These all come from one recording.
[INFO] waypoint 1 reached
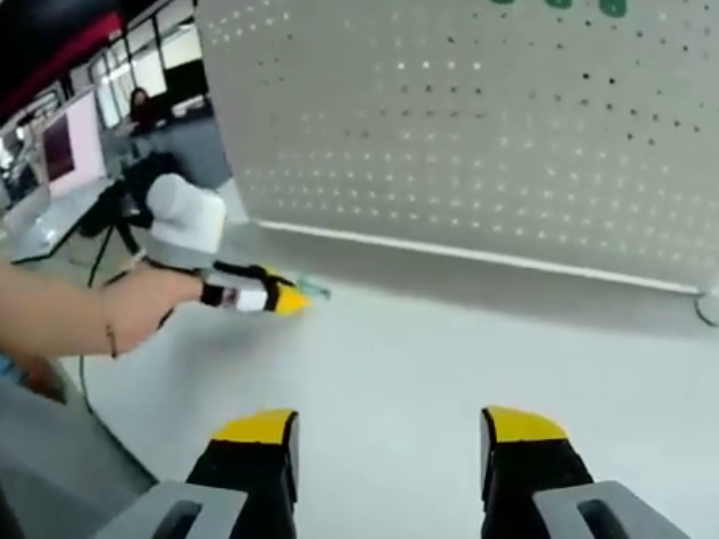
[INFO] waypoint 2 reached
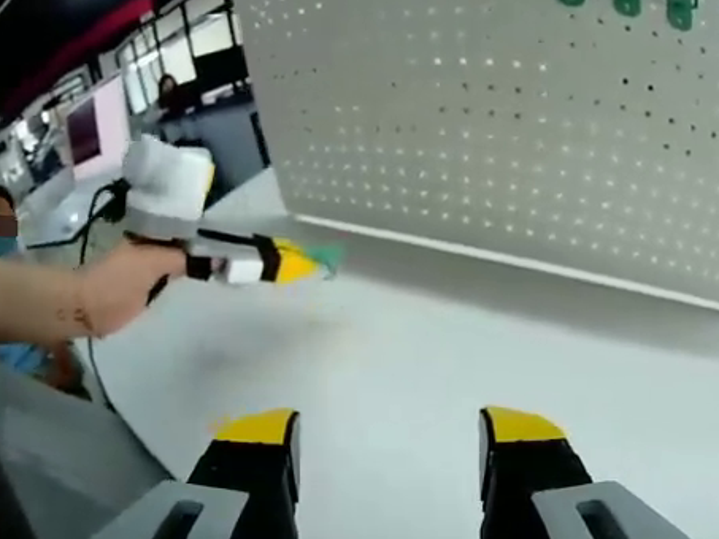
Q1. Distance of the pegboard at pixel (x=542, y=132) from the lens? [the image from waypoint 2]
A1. 0.262 meters

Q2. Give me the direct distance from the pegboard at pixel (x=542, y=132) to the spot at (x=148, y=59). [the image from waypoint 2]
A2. 6.278 meters

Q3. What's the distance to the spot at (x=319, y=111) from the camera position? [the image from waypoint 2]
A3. 0.378 meters

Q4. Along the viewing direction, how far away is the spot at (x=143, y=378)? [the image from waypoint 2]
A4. 0.323 meters

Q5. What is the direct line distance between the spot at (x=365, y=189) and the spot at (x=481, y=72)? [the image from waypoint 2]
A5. 0.210 meters

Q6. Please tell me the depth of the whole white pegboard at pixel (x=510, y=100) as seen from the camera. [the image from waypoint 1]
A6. 0.262 meters

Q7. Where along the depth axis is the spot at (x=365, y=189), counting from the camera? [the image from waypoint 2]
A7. 0.421 meters

